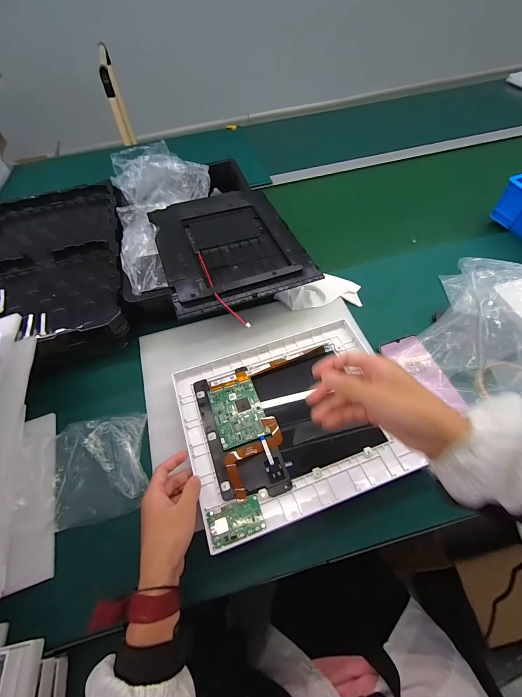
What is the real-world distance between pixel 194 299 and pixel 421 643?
61.3 cm

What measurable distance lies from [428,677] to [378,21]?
8.427ft

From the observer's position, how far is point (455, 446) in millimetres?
232

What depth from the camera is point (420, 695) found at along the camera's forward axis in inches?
15.80

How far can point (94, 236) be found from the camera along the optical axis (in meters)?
0.65

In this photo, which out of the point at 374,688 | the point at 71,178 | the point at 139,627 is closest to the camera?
the point at 139,627

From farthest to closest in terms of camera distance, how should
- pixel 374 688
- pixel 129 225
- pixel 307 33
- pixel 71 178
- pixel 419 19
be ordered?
pixel 307 33
pixel 419 19
pixel 71 178
pixel 129 225
pixel 374 688

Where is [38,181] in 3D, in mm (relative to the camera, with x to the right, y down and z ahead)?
(-743, -558, 1032)

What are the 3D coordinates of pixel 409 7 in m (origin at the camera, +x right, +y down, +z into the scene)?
(0.748, -1.717, 1.557)

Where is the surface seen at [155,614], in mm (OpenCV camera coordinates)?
(-94, 236, 274)

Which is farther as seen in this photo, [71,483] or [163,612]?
[71,483]

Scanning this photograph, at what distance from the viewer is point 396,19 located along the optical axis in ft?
5.35

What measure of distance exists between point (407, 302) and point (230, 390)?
0.40 meters

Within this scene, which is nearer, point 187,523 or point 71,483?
point 187,523

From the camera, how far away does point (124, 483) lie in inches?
16.27

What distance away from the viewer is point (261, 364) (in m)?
0.51

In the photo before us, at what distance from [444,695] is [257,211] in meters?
0.78

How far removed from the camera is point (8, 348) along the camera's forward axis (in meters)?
0.41

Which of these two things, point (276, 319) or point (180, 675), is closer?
point (180, 675)

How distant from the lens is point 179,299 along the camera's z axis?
47.9 cm

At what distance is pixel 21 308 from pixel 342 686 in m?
0.75

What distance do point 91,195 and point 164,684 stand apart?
0.88 metres

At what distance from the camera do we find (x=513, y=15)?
1278 millimetres
